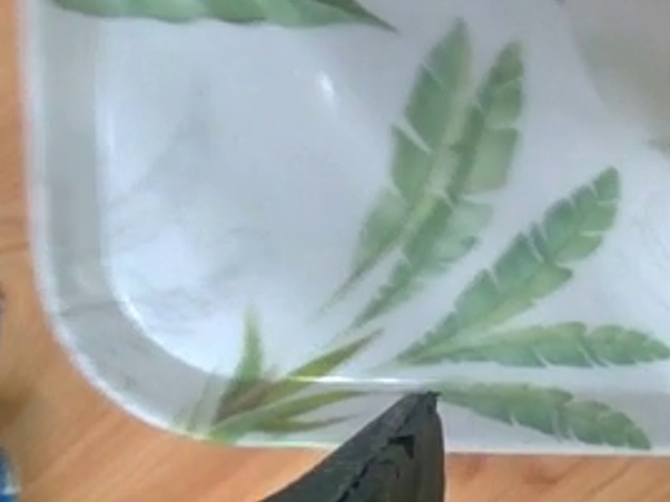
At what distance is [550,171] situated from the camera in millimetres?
268

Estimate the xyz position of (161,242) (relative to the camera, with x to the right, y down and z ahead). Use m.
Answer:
(-0.039, -0.002, 0.279)

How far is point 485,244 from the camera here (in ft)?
0.90

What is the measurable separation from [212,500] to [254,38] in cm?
12.0

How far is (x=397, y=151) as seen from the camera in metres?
0.27

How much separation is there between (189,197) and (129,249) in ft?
0.06

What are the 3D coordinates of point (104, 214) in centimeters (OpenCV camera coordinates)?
(-5.2, -0.8, 27.8)

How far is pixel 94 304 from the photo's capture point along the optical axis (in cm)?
27.8

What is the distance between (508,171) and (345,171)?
0.129 ft

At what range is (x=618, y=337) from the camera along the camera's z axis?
0.913 feet

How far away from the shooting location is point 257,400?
0.928ft

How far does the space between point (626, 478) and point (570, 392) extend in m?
0.03

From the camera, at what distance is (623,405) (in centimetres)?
27.9

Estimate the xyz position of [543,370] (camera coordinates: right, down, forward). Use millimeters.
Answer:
(54, 31, 282)

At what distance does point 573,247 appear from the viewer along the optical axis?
27.3cm

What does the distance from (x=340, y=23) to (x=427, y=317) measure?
0.07 meters

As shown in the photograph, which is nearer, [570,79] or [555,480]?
[570,79]

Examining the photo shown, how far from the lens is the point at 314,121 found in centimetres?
26.9

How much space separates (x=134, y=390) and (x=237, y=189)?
0.175ft
